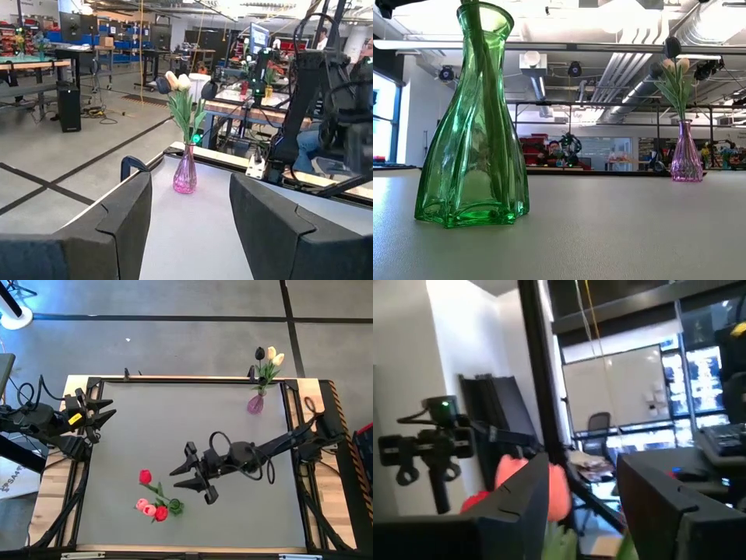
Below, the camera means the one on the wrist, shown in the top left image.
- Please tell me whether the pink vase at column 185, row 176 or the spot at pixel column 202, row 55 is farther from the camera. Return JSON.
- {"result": "spot at pixel column 202, row 55"}
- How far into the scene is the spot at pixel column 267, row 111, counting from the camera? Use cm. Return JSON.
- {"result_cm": 178.0}
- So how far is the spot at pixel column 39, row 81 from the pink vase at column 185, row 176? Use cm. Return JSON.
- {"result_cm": 354.6}
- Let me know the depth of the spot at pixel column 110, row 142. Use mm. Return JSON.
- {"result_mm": 3159}
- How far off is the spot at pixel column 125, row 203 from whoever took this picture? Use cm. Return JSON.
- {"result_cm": 7.3}
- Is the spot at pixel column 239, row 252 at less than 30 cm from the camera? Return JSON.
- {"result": false}
